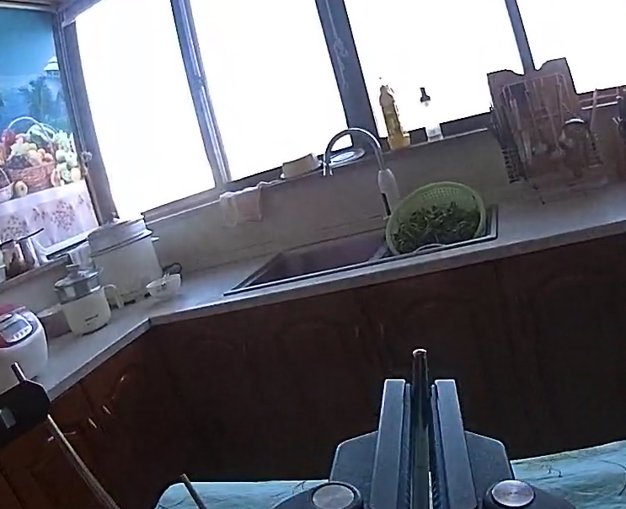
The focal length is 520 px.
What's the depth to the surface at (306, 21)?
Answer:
69.5 in.
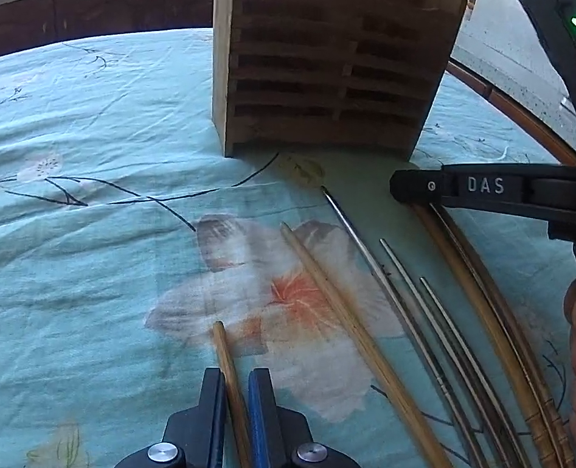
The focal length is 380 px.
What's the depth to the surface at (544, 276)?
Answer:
8.4 in.
